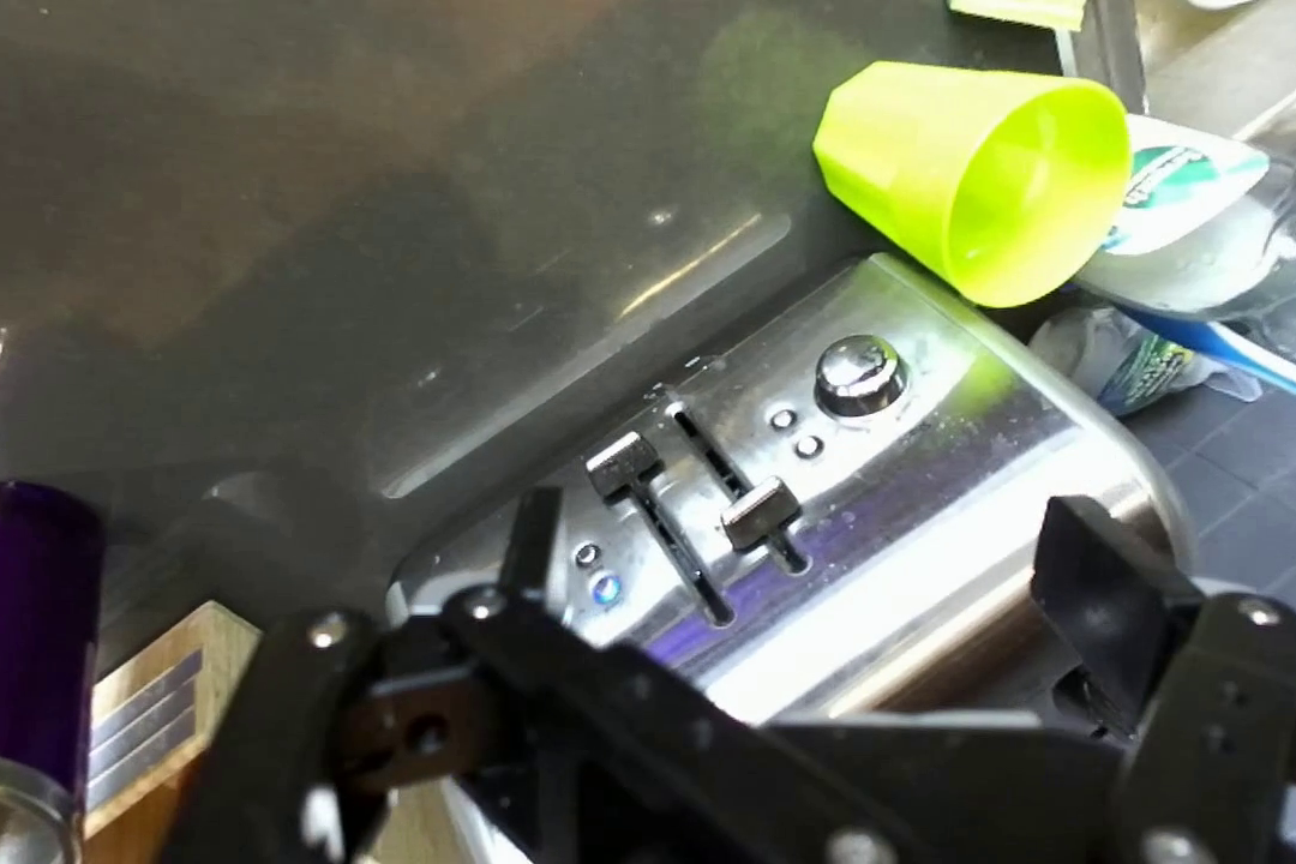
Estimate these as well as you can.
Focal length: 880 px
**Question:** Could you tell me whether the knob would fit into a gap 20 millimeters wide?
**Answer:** No

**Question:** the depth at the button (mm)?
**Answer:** That's 351 millimeters.

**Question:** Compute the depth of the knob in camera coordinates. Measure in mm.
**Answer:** 351 millimeters from the camera.

